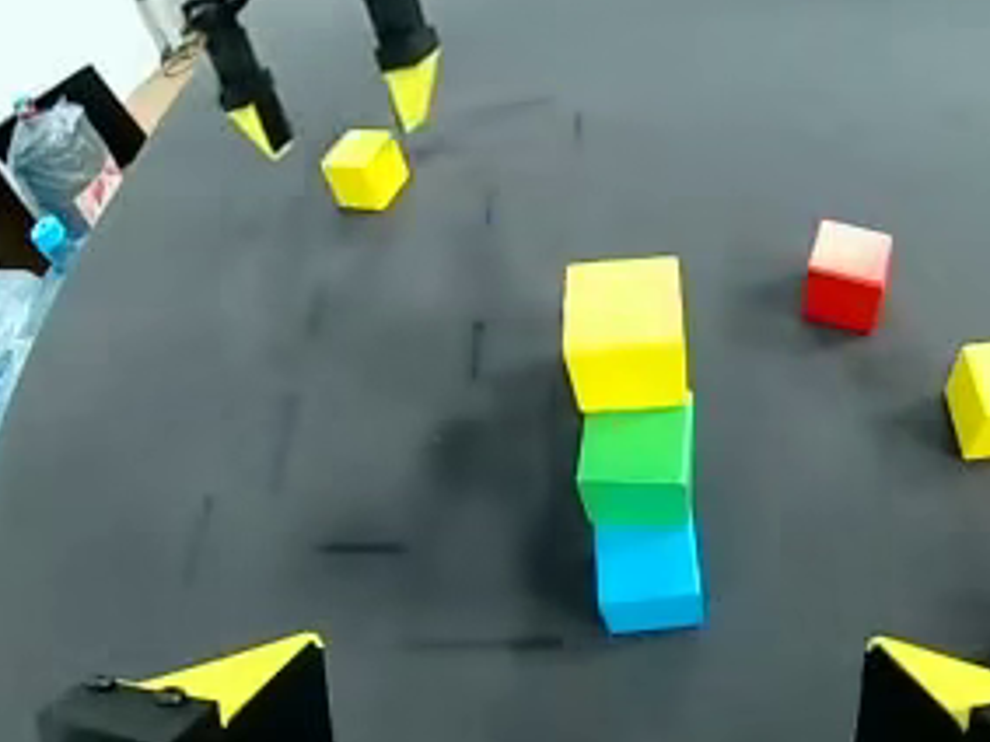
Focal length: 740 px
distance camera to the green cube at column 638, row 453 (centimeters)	19.5
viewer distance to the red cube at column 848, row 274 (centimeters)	26.0
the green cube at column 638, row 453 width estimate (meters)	0.030
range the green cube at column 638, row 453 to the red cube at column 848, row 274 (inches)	4.7
